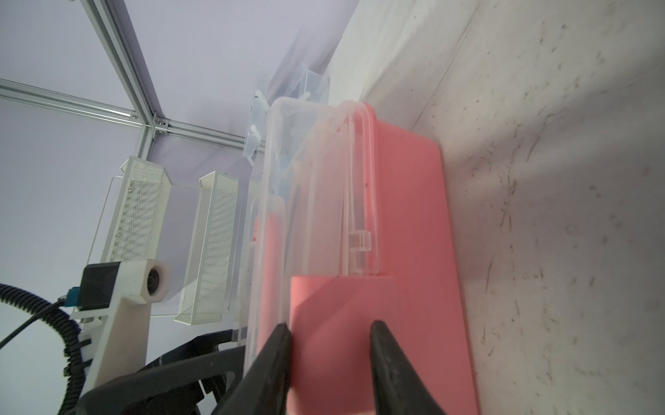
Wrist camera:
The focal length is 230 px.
Quick one: fingertip distance to the pink latch near 335,305 (cm)? Tell me briefly.

The pink latch near 335,305 sits 1.5 centimetres from the gripper's fingertips.

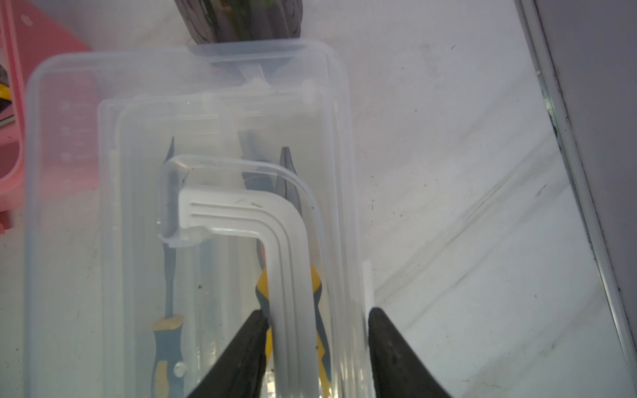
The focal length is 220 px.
Quick one: fingertip distance to the white handle near 286,241 (cm)? Tell me briefly.

The white handle near 286,241 sits 3.5 centimetres from the gripper's fingertips.

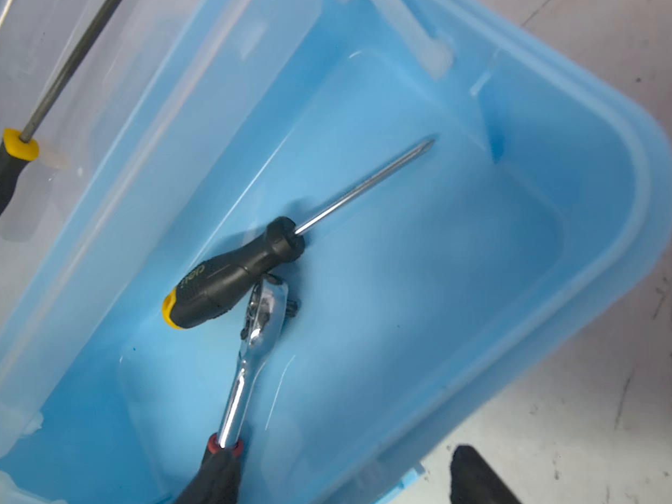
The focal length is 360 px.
Quick one: fingertip distance to the ratchet near 255,337 (cm)? Tell me briefly.

The ratchet near 255,337 sits 9.9 centimetres from the gripper's fingertips.

